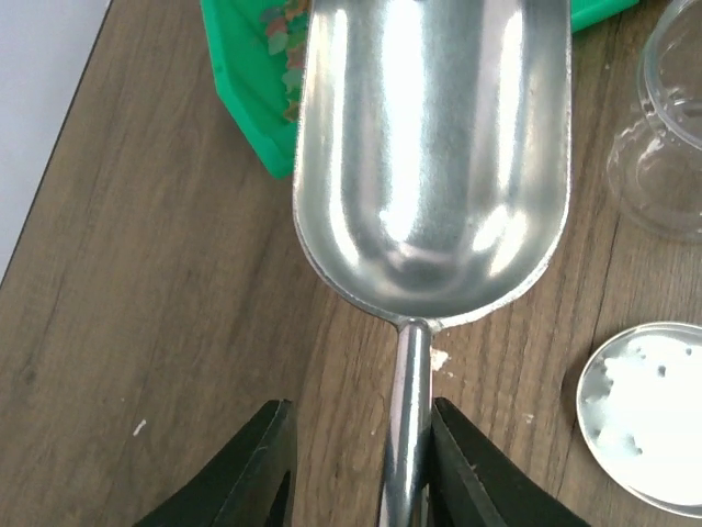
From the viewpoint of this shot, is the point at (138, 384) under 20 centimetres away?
no
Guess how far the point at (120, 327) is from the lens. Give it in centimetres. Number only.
35.9
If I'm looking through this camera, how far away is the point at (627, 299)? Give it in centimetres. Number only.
22.8
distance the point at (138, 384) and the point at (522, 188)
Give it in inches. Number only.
13.1
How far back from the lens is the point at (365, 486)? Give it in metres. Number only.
0.255
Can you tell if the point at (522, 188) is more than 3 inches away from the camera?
yes
